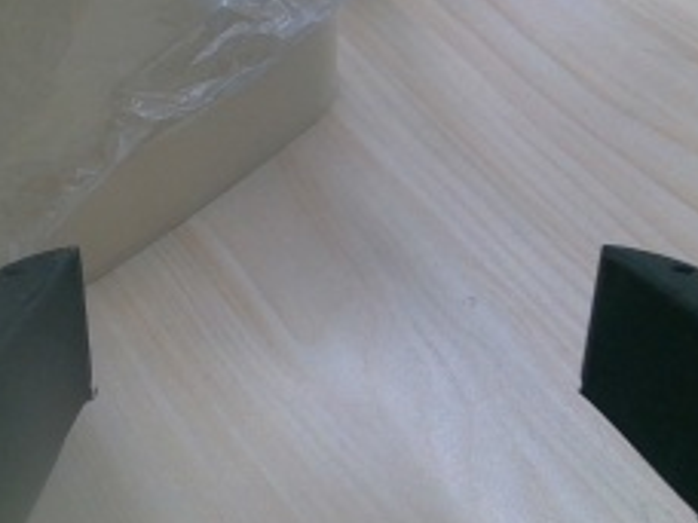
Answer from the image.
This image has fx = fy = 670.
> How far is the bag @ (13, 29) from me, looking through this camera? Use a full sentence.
Seen from the camera, the bag @ (13, 29) lies at a depth of 115 mm.
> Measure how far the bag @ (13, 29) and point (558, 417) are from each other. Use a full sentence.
The actual distance between the bag @ (13, 29) and point (558, 417) is close to 166 mm.
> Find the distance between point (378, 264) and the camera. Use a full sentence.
Measured from the camera, point (378, 264) is 215 mm away.
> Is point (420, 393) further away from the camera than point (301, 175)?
No
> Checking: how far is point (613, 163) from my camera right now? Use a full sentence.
Looking through the camera, point (613, 163) is about 229 mm away.
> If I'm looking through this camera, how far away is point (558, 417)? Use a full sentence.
From the viewpoint of this photo, point (558, 417) is 193 mm away.
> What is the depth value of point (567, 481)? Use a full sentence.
The camera is separated from point (567, 481) by 185 mm.
